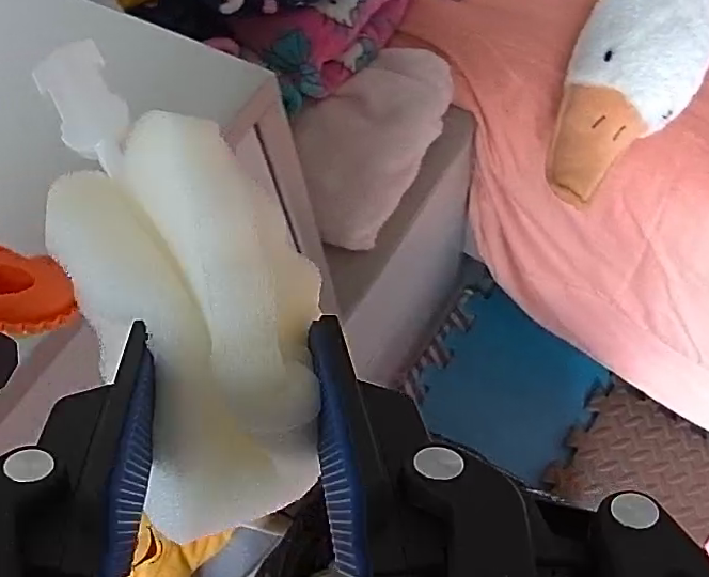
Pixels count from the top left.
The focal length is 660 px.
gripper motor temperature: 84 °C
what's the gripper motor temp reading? 84 °C
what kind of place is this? A bedroom, possibly a child's
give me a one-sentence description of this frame A gripper with two black and blue jaws holds a cream-colored spongy object next to a pale cabinet, with a bed with pink bedding and a white plush bird on the right.
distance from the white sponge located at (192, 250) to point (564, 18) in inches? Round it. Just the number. 26
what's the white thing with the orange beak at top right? A plush duck or goose
